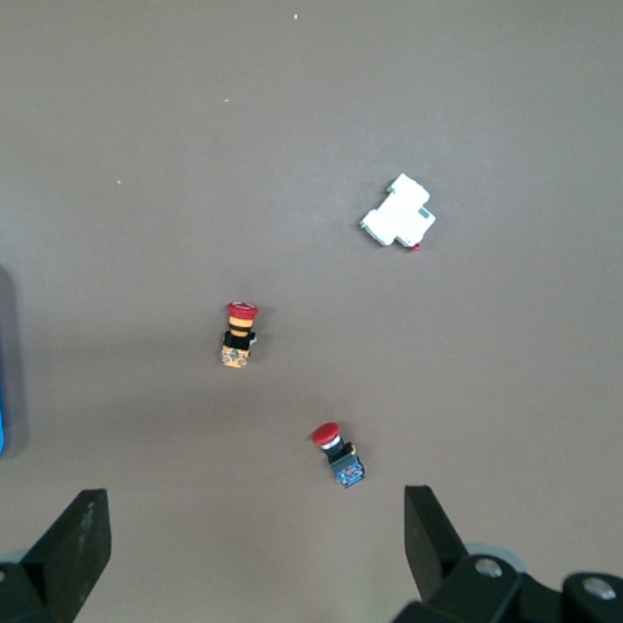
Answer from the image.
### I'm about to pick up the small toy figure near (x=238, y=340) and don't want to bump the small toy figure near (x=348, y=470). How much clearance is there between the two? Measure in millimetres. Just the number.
126

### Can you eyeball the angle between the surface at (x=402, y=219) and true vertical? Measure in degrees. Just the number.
88

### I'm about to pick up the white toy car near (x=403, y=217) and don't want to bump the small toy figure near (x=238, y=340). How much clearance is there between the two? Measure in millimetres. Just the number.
160

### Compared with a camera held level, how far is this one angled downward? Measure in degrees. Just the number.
83

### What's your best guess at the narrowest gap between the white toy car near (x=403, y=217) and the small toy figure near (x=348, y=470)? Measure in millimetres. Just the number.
232

